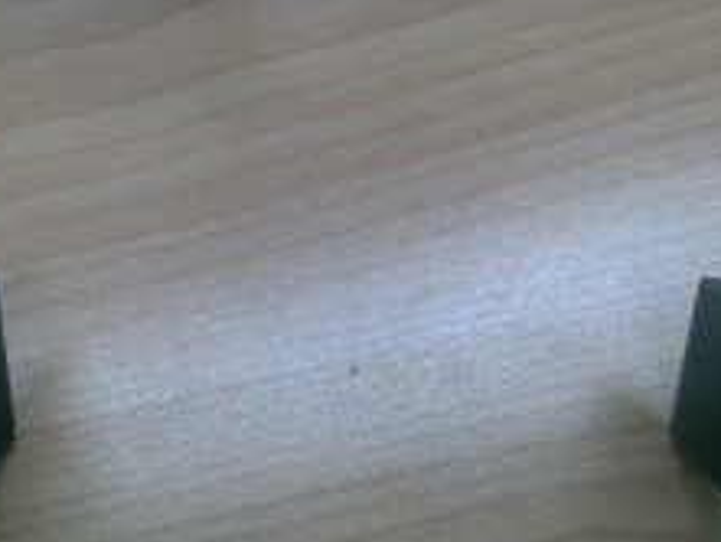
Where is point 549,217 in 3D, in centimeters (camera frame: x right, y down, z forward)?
(3.0, -0.9, 11.8)

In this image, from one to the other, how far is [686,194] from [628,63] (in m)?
0.028

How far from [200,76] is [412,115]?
0.125 ft

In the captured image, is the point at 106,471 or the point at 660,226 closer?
the point at 106,471

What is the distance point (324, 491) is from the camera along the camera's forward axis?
0.096 metres

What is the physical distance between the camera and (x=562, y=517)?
0.322 feet

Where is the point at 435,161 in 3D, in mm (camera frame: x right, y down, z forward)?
(12, -18, 120)

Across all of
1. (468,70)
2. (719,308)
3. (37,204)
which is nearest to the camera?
(719,308)

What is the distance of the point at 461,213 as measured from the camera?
4.59 inches

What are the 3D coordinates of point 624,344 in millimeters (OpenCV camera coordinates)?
(39, 11, 110)

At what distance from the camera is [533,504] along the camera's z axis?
9.8 cm

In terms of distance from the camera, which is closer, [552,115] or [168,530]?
[168,530]

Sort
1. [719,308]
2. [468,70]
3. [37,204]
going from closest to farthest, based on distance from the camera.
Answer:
[719,308] < [37,204] < [468,70]

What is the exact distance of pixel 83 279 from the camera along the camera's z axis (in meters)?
0.104

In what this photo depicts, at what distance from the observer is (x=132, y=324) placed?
0.102m

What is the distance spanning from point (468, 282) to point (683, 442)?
3.6 cm

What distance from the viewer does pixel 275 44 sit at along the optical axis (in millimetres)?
128

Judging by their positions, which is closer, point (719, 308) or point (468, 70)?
point (719, 308)

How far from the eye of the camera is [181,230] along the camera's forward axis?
0.110 m

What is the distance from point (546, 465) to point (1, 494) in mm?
74

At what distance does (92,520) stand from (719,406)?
0.078 m

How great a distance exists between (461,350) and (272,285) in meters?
0.030

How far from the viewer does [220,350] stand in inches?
4.02
